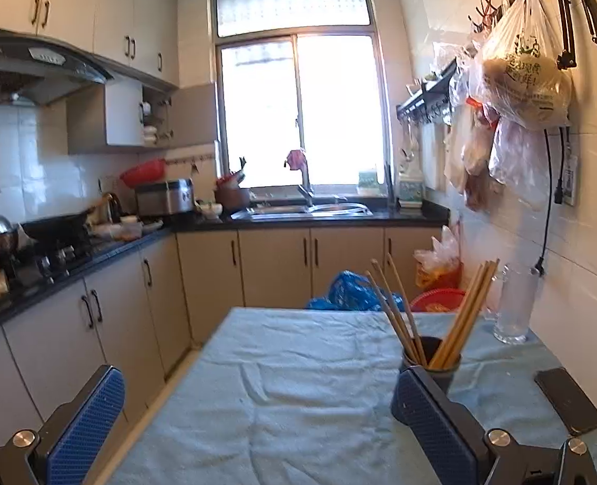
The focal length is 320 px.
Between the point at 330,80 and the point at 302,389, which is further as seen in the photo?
the point at 330,80

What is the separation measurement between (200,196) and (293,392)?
1928 millimetres

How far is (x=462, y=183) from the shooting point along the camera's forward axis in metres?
1.116

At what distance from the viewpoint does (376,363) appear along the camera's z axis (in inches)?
20.81

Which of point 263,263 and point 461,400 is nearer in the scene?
point 461,400

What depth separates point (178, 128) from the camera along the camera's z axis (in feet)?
6.869

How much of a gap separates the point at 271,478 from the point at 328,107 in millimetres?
2180

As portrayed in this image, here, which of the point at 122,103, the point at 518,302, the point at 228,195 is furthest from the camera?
the point at 228,195

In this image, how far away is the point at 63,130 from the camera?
4.515 feet

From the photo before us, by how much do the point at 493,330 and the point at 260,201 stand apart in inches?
70.93

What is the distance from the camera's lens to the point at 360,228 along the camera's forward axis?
5.256 ft

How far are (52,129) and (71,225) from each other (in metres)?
0.698

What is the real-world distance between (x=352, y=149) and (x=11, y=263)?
6.665 ft

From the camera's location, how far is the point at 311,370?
51.5cm

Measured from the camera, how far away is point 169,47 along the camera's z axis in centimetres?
183.1

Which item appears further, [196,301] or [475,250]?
[196,301]

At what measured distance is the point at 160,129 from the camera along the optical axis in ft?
6.865

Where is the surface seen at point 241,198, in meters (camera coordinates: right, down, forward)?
(-0.352, -0.278, 1.998)

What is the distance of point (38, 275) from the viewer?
33.89 inches

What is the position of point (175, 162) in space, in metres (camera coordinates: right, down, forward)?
(-0.858, -0.589, 2.148)

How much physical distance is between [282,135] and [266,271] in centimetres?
101.6

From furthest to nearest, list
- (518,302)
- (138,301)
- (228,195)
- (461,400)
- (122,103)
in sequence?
1. (228,195)
2. (122,103)
3. (138,301)
4. (518,302)
5. (461,400)

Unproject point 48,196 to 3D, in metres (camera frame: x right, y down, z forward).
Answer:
(-1.279, -0.278, 1.304)
